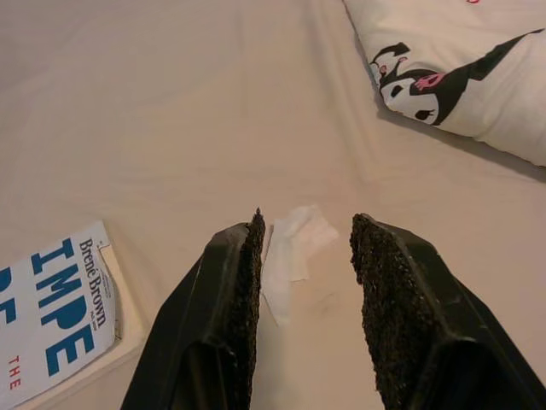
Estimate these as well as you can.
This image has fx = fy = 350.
depth from camera for the spot at pixel [380, 125]
Use meters. Answer in JSON. -> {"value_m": 0.416}
Compare the depth of the crumpled tissue near [294, 248] and the spot at pixel [235, 29]. Which is farther? Answer in JSON. -> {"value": "spot at pixel [235, 29]"}
Tell me how far it is between the spot at pixel [198, 104] and the crumpled tissue near [294, 248]. Use meters. Answer in JSON. -> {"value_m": 0.240}
